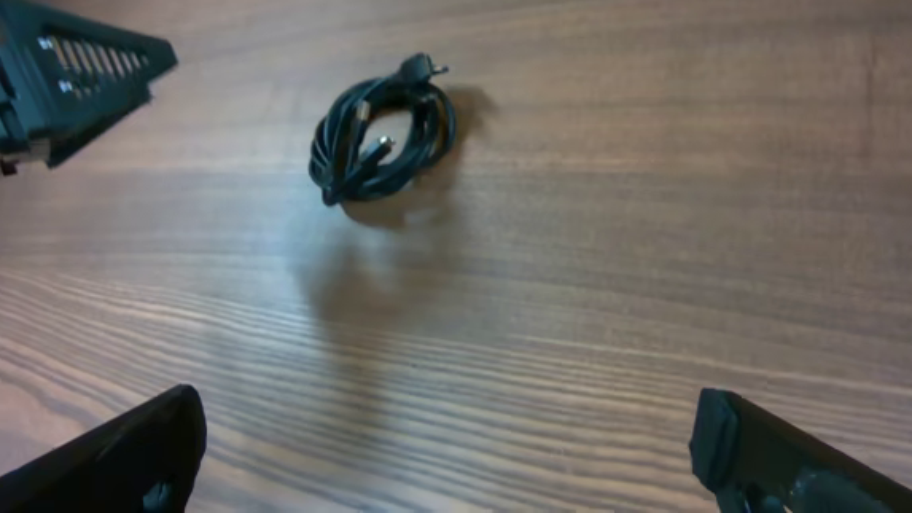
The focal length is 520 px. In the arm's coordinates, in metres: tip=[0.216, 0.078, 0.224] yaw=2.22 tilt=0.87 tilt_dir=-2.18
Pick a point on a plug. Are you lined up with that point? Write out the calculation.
Plug: at (417, 69)
Going straight down, the gripper lands at: (594, 430)
Offset right in the image ≈ -0.099 m
Offset up in the image ≈ 0.247 m
Image right, in the arm's axes = (cos(yaw), sin(yaw)) = (cos(2.22), sin(2.22)) = (-0.605, 0.797)
Image up, in the arm's axes = (-sin(yaw), cos(yaw)) = (-0.797, -0.605)
Move = offset right * image right + offset up * image up = -0.099 * (-0.605, 0.797) + 0.247 * (-0.797, -0.605) = (-0.137, -0.228) m
New position = tip + move = (0.216, 0.078) + (-0.137, -0.228) = (0.079, -0.150) m
Distance to move = sqrt((-0.137)^2 + (-0.228)^2) = 0.266 m
Lined up (within 0.02 m)? 0.266 >= 0.02, so no
